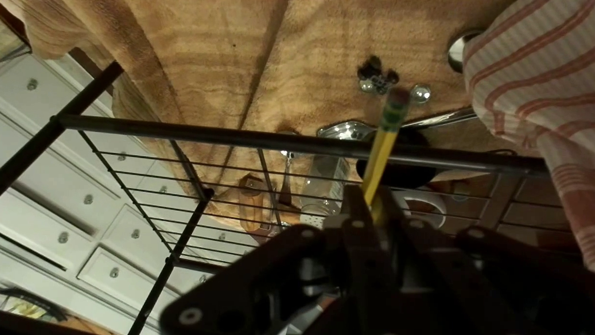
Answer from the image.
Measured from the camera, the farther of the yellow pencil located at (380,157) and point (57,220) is point (57,220).
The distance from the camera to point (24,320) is 8.2 inches.
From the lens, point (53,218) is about 53.2 inches away.
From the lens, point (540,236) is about 19.7 inches away.
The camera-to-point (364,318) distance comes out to 2.9 inches.
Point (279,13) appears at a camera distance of 13.9 inches.
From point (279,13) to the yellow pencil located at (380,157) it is 10.3 inches.
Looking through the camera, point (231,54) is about 15.8 inches away.
